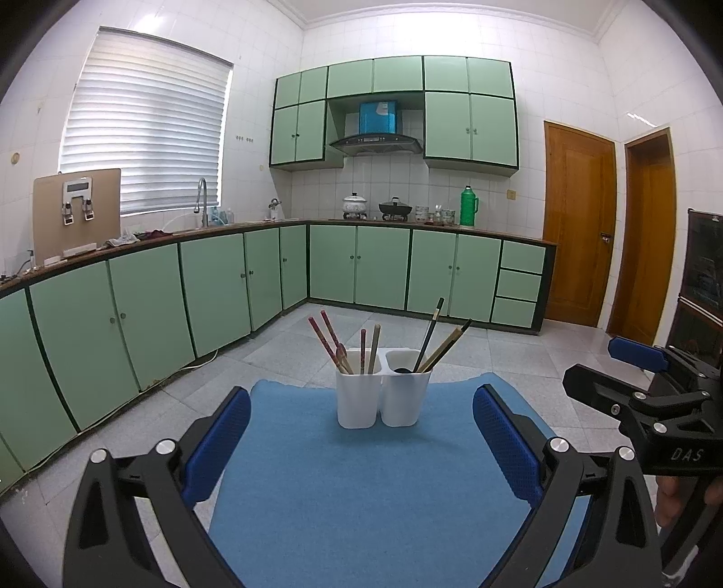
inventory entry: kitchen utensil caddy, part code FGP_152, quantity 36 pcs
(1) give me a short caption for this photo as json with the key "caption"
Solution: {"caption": "a robot gripper's view of a tiled kitchen with a cloth-covered surface in front"}
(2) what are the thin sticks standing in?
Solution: they're standing in a pair of white cups.
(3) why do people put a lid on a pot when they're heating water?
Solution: a lid keeps the heat and steam in, so the water boils faster.
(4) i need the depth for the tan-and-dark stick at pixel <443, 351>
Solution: 39.2 cm
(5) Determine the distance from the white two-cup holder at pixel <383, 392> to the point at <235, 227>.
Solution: 153.3 cm
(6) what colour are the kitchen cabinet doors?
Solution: the cabinet doors are light green.
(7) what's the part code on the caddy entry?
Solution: the part code is FGP_152.
